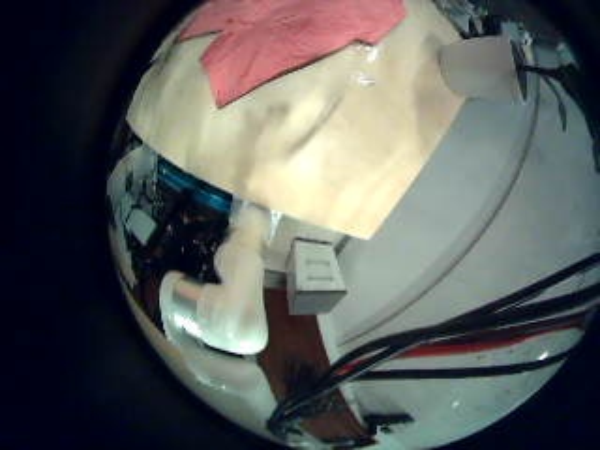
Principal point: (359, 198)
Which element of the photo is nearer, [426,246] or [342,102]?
[342,102]

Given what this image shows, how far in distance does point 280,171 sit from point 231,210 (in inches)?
7.77

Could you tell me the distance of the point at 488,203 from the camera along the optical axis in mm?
533

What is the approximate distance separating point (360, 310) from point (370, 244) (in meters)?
0.521

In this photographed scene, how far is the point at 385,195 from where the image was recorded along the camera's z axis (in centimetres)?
39.6

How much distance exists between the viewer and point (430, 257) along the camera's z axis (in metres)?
0.683

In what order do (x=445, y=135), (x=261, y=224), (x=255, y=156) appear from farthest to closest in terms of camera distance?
(x=445, y=135), (x=261, y=224), (x=255, y=156)

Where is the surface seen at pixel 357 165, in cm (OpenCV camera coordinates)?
(-0.7, -7.5, 32.4)

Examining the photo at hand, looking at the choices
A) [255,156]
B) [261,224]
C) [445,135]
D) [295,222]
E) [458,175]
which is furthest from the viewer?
[295,222]

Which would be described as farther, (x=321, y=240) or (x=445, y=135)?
(x=321, y=240)

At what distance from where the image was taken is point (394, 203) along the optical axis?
1.386 feet

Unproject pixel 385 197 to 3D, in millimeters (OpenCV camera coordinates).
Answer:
(73, -1, 399)

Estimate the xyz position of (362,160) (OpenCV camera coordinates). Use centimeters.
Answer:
(0.6, -8.8, 32.1)

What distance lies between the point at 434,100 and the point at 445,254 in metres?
0.686

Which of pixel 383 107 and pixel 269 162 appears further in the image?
pixel 383 107

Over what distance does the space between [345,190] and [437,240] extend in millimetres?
620

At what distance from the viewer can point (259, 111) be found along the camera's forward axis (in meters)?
0.199

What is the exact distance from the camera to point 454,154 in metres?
0.737

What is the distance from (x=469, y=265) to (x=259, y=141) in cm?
87.7

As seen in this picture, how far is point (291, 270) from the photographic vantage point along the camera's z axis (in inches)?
40.51

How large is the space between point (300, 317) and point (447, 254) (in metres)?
1.371

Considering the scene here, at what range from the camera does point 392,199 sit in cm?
41.3

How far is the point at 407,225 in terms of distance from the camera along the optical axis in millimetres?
856
